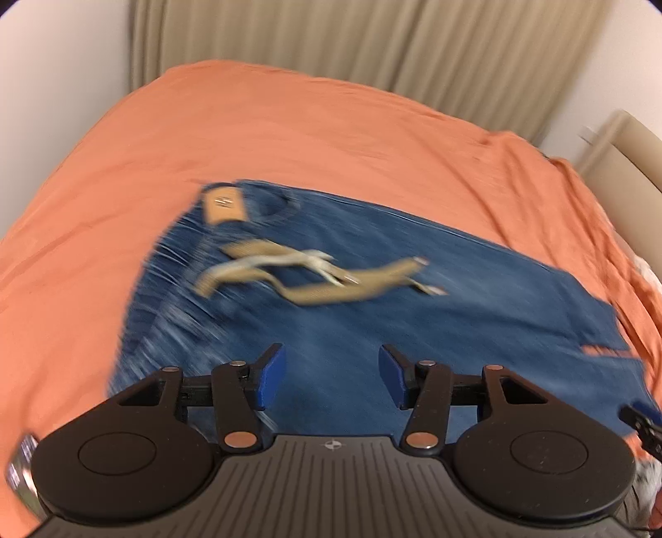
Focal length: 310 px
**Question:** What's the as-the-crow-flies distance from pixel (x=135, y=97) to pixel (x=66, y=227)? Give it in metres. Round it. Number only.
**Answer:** 0.49

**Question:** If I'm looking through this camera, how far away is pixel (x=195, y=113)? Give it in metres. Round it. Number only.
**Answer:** 0.52

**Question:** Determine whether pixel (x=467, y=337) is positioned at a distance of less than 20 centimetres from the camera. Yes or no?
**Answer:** No

